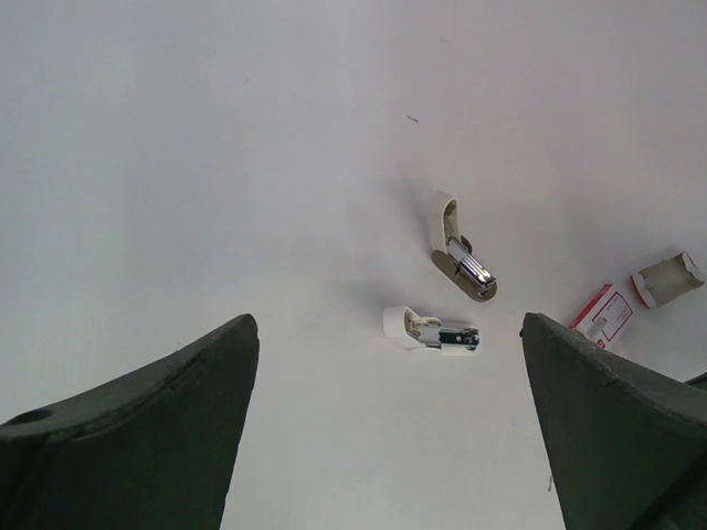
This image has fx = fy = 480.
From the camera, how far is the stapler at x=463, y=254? Around 40.0 centimeters
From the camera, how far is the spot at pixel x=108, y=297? Around 36.8 centimeters
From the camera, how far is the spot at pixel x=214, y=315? Around 37.5 centimeters
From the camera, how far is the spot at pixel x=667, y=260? Around 46.2 centimeters
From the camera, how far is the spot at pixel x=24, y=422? Around 7.5 centimeters
